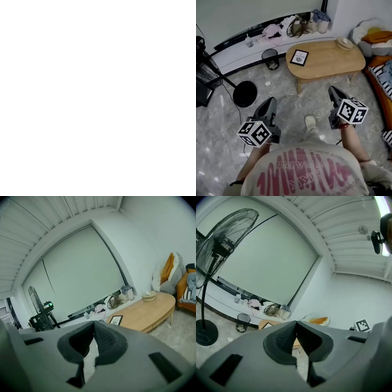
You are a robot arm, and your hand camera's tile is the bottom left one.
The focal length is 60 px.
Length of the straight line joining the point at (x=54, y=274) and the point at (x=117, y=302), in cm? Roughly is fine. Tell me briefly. Going straight from the point at (x=54, y=274) to the point at (x=117, y=302) covers 162 cm.
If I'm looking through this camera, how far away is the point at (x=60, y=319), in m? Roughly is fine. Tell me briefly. The depth of the point at (x=60, y=319) is 1.42 m.
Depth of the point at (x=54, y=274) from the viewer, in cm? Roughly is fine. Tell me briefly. From where the picture was taken, the point at (x=54, y=274) is about 120 cm away.
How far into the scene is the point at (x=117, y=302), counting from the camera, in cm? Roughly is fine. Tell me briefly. The estimated depth of the point at (x=117, y=302) from the camera is 110 cm.
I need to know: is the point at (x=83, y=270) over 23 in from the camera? Yes.
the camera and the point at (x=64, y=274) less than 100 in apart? Yes.
